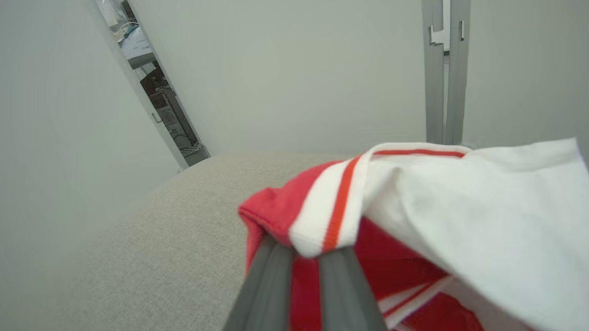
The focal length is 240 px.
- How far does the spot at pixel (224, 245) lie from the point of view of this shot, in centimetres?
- 28.7 cm.
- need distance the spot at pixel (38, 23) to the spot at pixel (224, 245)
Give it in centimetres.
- 78.6 cm.
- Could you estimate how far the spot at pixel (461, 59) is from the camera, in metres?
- 0.472 m.
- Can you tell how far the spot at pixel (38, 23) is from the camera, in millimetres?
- 583 mm.
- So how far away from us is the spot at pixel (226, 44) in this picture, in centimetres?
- 76.0 cm.
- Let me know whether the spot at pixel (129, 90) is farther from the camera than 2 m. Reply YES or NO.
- NO.
